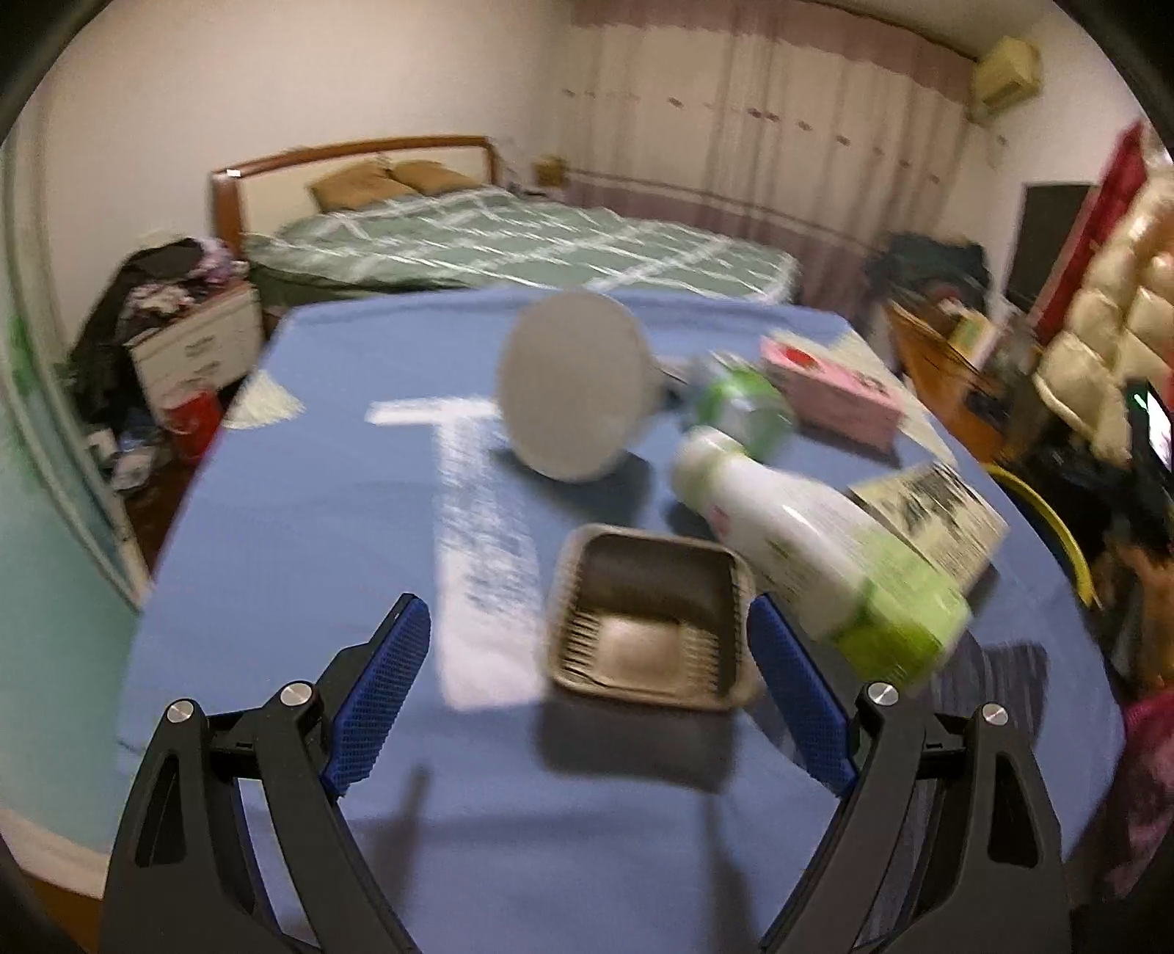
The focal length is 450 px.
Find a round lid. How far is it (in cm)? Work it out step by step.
Location: (573, 382)
Opposite edges: (520, 461), (627, 308)
Apparent size = sqrt((627 - 520)^2 + (461 - 308)^2) = 187 px
Real size: about 9.6 cm
Depth = focal length * real size / apparent size = 450 * 9.6 / 187 = 23.1 cm
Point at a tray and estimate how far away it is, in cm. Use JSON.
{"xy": [650, 621], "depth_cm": 17.6}
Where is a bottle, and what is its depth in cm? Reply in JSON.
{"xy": [808, 558], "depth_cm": 14.9}
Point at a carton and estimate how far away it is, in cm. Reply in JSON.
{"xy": [932, 514], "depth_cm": 19.8}
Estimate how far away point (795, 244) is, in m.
2.417
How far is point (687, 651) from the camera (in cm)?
16.6
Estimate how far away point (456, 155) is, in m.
2.210
